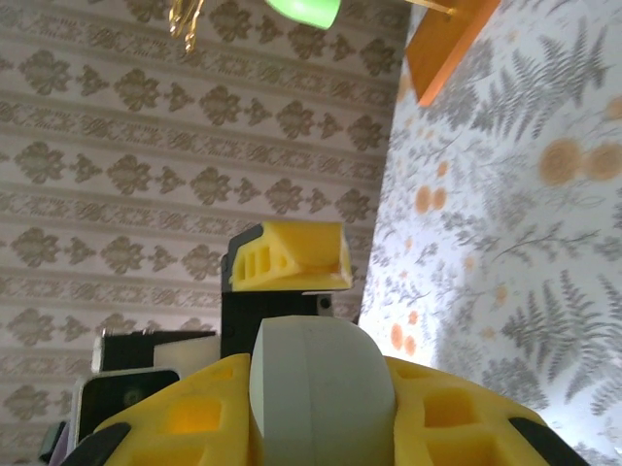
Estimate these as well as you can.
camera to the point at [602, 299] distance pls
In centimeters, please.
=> 27.2 centimetres, roughly.
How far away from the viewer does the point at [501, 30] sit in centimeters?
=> Its depth is about 40.8 centimetres.
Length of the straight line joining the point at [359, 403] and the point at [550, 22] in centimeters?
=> roughly 41.1 centimetres
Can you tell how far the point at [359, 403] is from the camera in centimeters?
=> I'd say 7.0 centimetres.
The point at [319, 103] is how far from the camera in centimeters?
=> Approximately 70.1 centimetres.
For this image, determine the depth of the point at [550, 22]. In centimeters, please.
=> 34.4 centimetres or so.
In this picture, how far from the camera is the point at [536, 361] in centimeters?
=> I'd estimate 32.0 centimetres.
